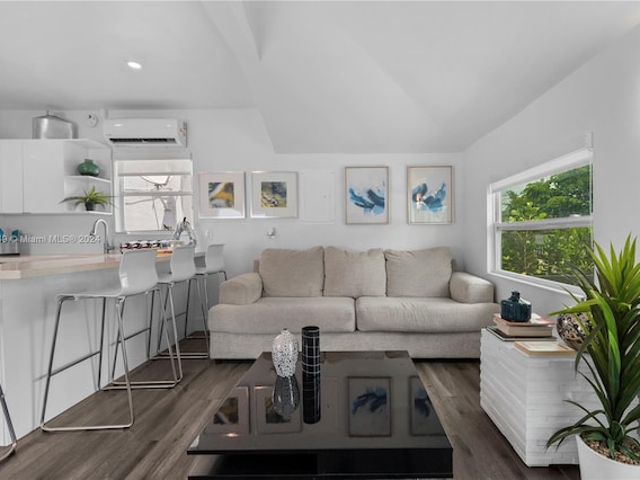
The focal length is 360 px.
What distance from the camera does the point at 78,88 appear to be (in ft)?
12.0

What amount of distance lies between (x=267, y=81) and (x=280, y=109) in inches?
15.0

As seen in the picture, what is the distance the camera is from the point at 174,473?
5.45ft

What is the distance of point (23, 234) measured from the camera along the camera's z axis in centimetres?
421

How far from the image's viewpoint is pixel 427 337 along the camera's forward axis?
3.06 m

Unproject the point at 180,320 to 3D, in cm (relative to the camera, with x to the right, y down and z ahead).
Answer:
(-155, 90, 402)

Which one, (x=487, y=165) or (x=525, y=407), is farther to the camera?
(x=487, y=165)

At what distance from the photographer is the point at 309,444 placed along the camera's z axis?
3.91 ft

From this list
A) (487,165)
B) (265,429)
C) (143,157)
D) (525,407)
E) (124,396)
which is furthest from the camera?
(143,157)

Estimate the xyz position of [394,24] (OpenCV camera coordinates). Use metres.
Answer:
(0.49, -1.41, 2.37)

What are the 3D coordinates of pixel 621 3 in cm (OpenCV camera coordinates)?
(140, -109, 169)

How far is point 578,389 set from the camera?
5.53 feet

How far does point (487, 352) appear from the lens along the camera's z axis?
85.0 inches

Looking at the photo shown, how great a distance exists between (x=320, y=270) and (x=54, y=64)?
308 cm

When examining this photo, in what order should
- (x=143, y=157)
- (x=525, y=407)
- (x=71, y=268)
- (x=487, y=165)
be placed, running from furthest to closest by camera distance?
1. (x=143, y=157)
2. (x=487, y=165)
3. (x=71, y=268)
4. (x=525, y=407)

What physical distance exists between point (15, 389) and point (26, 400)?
0.12 metres

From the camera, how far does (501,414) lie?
76.5 inches

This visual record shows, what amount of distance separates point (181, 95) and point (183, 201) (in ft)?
3.86

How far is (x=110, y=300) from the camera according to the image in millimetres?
2732

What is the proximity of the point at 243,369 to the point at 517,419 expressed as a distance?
2.03 metres

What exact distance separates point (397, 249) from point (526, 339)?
233cm

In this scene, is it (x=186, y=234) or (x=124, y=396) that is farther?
(x=186, y=234)
